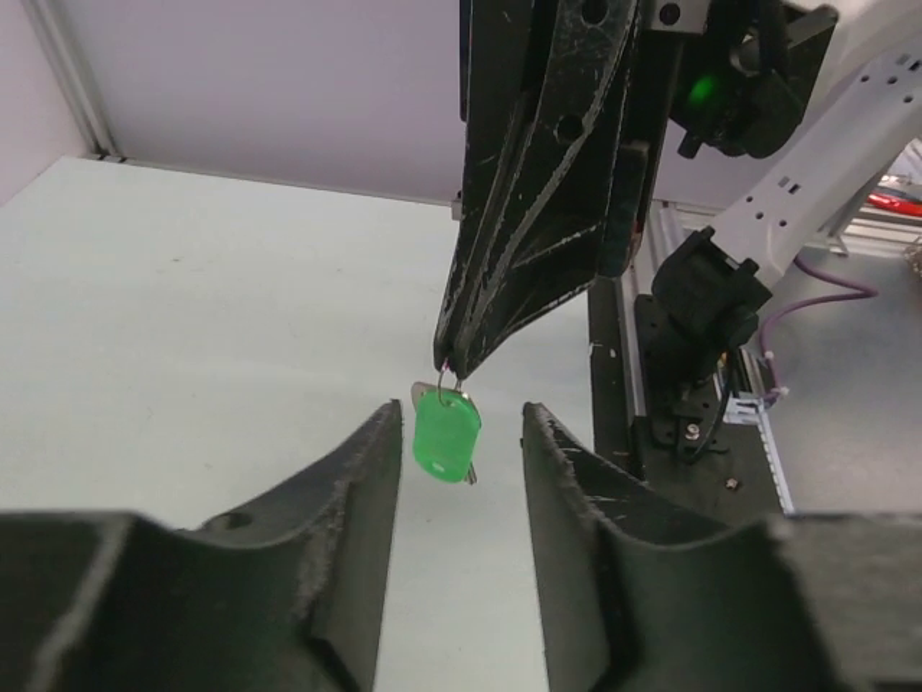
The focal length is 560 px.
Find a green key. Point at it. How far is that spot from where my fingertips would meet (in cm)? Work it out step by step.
Where the fingertips would meet: at (458, 417), depth ~ 14.9 cm
Green key: at (445, 436), depth ~ 17.6 cm
Forward = object depth - fingertip depth = 17.6 - 14.9 = 2.7 cm
Right of the fingertips ~ -0.4 cm
Down from the fingertips ~ 0.9 cm
Total distance = sqrt(forward**2 + right**2 + down**2) = sqrt(2.7**2 + (-0.4)**2 + 0.9**2) = 2.9 cm
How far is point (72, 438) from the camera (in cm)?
46.4
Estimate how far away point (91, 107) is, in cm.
73.9
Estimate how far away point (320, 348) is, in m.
0.552
